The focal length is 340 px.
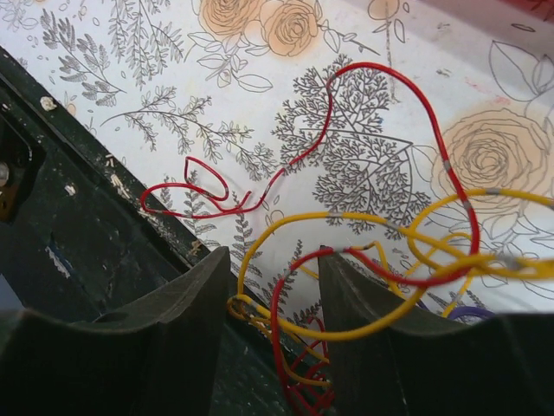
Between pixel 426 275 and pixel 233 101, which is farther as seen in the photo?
pixel 233 101

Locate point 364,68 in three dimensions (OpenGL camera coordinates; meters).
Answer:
(0.038, 0.061, -0.145)

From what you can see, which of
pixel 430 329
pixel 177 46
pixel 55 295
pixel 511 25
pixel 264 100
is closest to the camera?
pixel 430 329

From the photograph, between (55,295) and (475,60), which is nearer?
(475,60)

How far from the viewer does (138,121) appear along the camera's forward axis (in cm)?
20.4

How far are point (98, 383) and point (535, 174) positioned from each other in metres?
0.142

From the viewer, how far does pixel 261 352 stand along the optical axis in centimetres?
17.6

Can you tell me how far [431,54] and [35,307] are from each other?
0.302 m

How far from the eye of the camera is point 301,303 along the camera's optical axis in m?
0.158

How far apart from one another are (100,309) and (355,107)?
20.0cm

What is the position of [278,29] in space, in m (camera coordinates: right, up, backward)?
(0.000, 0.088, -0.163)

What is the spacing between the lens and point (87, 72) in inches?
8.87

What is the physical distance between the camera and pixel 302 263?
0.511ft

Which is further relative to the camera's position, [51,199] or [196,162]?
[51,199]

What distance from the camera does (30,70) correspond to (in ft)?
0.830

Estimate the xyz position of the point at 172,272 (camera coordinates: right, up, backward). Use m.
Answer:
(-0.062, -0.036, -0.201)

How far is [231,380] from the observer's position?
18.0cm

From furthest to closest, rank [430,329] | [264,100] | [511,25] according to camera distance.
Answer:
[264,100]
[511,25]
[430,329]

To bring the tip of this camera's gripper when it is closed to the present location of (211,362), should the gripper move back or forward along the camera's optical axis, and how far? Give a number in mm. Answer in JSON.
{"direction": "back", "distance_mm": 38}

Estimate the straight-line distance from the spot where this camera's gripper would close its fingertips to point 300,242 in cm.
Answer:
1.6

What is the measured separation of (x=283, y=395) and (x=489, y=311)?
10.2cm

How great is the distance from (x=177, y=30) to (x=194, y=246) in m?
0.124

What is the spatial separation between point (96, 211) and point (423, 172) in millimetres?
205

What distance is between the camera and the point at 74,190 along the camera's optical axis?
24.1 centimetres

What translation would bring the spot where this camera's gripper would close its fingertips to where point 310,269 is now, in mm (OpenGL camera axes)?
(17, -8, -7)

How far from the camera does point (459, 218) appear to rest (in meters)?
0.130

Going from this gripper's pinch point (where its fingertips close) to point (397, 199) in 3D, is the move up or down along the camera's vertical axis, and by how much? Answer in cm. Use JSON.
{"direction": "up", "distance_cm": 2.4}
